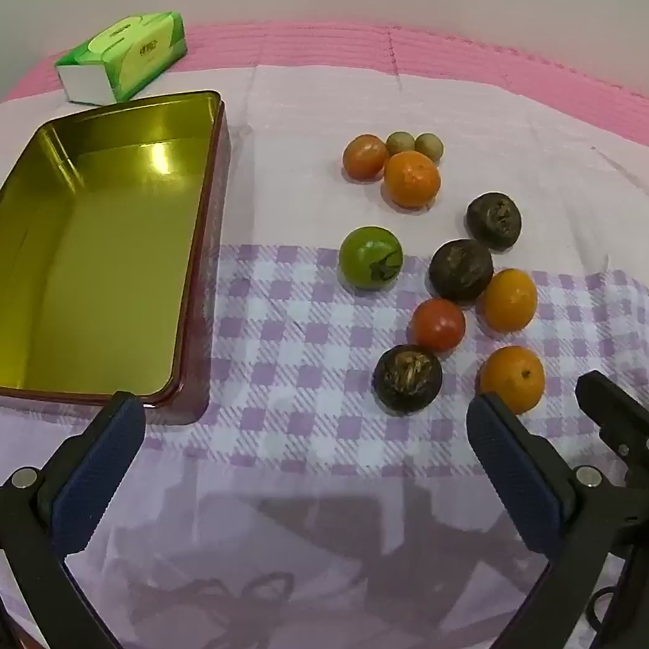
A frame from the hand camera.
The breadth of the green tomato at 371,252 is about 0.04 m.
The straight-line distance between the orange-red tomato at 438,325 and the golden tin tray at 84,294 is 0.23 m.
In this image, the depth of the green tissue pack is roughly 0.31 m.
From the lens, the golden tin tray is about 0.23 m away.
